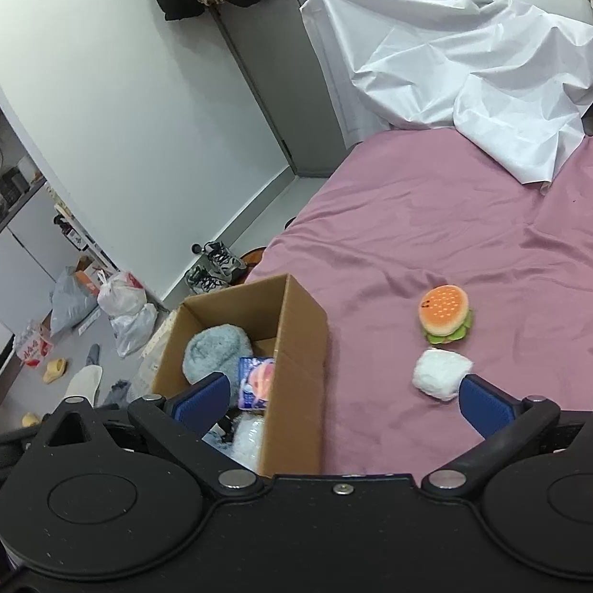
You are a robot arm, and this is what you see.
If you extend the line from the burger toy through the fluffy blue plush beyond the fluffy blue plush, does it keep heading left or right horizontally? left
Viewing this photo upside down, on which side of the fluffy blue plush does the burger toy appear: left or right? left
